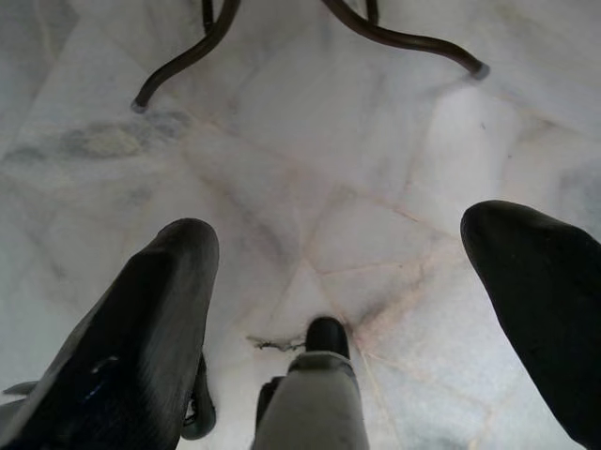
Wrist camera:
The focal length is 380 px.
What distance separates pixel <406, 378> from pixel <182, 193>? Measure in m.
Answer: 0.508
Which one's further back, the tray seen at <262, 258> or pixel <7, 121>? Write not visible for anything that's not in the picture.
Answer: not visible
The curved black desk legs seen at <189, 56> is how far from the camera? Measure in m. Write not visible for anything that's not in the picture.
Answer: 0.606
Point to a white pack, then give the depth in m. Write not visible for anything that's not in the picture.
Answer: not visible
